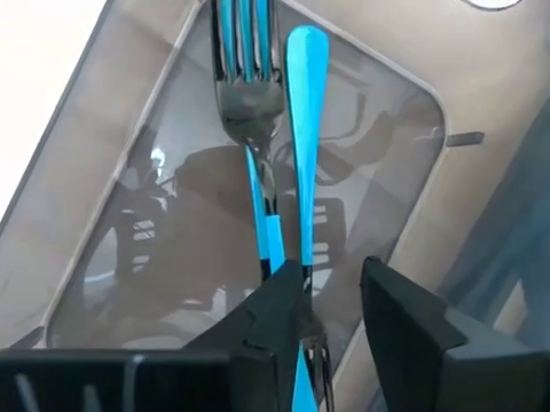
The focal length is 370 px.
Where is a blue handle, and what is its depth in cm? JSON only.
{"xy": [306, 40], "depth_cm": 14.4}
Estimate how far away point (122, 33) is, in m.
0.140
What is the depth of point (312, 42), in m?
0.145
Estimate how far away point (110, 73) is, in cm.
14.1
